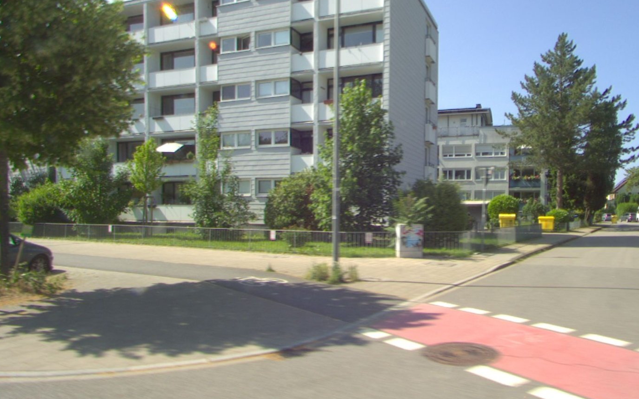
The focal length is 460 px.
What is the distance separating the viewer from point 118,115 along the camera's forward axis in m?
9.42

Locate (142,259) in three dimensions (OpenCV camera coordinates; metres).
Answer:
(-5.19, 1.73, 14.13)

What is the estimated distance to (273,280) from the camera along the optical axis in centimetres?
989

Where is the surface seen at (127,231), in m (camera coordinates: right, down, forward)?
(-10.53, 1.73, 26.54)

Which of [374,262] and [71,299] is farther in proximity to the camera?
[374,262]

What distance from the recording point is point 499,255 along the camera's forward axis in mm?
14875

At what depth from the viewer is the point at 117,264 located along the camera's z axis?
1293 centimetres

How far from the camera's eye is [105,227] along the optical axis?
85.3ft

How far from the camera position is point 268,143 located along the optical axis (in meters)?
26.4

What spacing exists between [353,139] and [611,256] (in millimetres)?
10099

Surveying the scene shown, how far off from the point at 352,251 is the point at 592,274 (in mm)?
6947

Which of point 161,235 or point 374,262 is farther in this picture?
point 161,235

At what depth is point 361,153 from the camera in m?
17.0

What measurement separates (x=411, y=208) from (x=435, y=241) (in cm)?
246

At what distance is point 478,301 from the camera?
7516 millimetres

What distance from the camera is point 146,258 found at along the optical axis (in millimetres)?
14537

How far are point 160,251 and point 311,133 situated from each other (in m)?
12.7

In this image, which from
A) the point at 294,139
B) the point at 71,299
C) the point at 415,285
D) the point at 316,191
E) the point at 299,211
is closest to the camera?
the point at 71,299

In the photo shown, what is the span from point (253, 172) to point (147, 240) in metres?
7.73

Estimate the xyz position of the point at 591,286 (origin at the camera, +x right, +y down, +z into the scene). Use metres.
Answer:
(5.59, 1.72, 8.77)

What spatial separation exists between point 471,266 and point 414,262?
162 cm

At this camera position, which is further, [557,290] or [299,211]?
[299,211]

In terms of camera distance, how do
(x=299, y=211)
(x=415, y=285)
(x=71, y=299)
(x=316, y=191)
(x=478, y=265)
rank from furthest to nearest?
(x=299, y=211) > (x=316, y=191) > (x=478, y=265) > (x=415, y=285) > (x=71, y=299)
